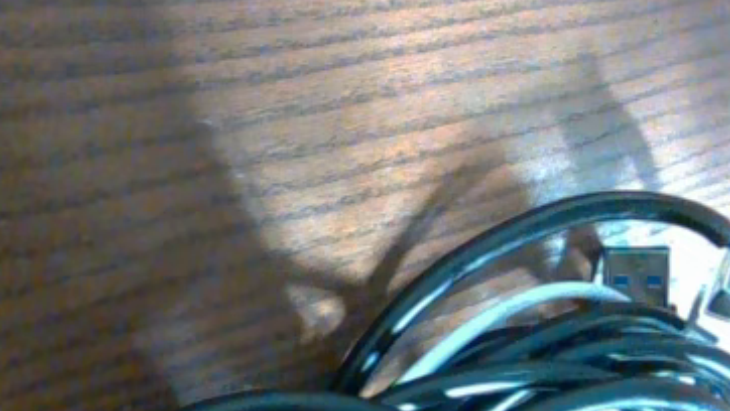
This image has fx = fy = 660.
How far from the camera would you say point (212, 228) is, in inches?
3.3 inches

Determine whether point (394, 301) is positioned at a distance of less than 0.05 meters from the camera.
Nope

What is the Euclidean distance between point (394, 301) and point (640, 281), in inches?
2.4 inches

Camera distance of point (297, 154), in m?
0.090 meters

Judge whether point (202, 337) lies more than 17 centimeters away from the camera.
Nope

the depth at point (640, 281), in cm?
14.1 centimeters

